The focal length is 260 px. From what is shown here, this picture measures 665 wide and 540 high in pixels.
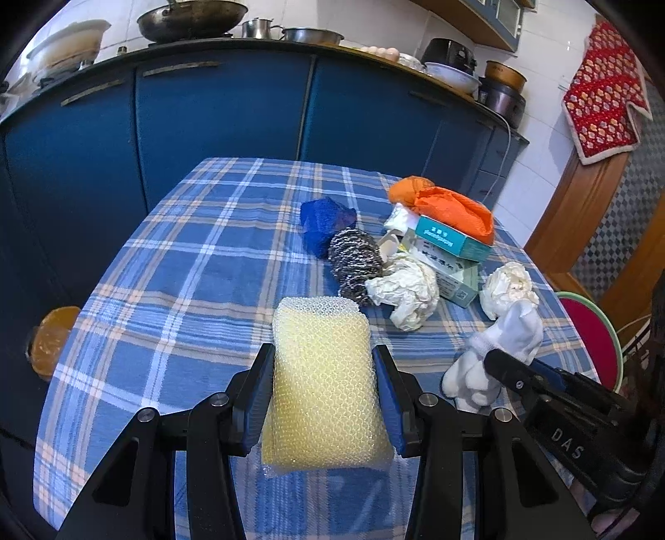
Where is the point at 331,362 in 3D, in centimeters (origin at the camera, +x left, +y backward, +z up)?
(-0.2, -10.5, -3.3)

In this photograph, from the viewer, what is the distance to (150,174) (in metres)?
0.42

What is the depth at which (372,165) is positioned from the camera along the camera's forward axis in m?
0.69

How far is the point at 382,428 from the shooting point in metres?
0.09

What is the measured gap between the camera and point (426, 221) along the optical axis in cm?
21.0

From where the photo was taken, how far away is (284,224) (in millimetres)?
267

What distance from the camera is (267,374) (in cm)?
9.5

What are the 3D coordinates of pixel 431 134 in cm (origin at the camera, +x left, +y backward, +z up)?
(-34.5, -69.1, 49.3)

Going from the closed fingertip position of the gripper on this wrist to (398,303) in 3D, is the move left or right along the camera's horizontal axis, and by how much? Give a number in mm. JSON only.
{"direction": "right", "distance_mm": 50}

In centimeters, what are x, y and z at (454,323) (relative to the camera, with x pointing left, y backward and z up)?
(-11.2, -20.5, -3.5)

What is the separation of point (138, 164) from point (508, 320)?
2.110 ft

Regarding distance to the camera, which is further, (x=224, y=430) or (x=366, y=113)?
(x=366, y=113)

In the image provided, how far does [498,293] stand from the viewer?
19.6 cm

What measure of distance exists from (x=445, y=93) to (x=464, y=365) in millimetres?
839

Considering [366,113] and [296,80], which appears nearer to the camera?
[296,80]

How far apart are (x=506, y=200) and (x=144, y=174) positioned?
5.365 ft

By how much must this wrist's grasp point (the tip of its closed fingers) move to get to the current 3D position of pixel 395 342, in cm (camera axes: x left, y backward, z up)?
(-5.1, -5.2, -0.8)

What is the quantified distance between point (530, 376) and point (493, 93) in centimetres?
133.9

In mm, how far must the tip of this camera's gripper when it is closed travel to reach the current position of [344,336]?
22

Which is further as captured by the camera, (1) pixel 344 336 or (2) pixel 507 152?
(2) pixel 507 152

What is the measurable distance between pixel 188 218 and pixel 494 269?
0.38m

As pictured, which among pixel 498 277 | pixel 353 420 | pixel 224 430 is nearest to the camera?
pixel 224 430

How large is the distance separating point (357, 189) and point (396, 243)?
0.575ft

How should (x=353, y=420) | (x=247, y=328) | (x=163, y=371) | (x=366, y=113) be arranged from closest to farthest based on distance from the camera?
(x=353, y=420)
(x=163, y=371)
(x=247, y=328)
(x=366, y=113)

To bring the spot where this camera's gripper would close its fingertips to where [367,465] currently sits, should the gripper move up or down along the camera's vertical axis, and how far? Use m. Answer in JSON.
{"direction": "down", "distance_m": 0.035}

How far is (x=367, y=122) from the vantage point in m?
0.58

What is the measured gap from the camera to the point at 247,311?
18.1cm
